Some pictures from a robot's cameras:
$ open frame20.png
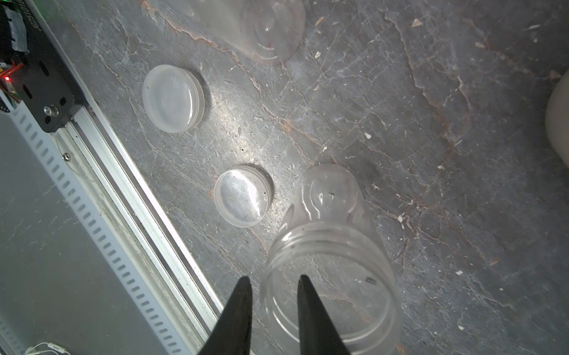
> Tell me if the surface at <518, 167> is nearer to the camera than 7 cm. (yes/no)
no
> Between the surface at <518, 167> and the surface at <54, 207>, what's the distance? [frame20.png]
approx 48.8 cm
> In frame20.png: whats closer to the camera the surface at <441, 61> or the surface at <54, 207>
The surface at <441, 61> is the nearer one.
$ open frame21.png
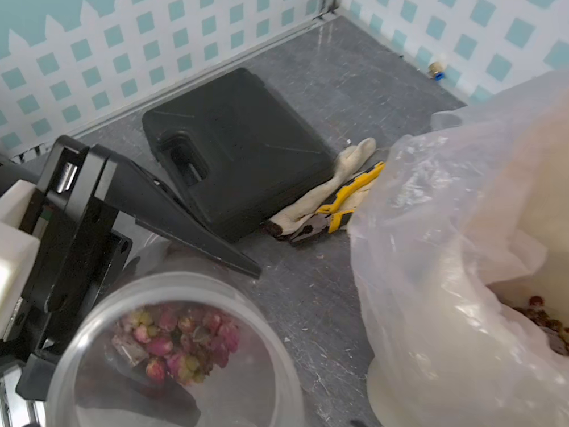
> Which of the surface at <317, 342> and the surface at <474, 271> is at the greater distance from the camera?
It would be the surface at <317, 342>.
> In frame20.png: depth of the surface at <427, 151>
Around 16.7 cm.
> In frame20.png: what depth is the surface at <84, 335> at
Roughly 32.7 cm.
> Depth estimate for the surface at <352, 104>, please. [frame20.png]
Its depth is about 16.8 cm.
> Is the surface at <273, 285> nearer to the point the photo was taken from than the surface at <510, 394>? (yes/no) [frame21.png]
no
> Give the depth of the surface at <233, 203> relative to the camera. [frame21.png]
47.0 cm from the camera.
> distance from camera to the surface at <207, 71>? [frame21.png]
The depth is 73.8 cm.
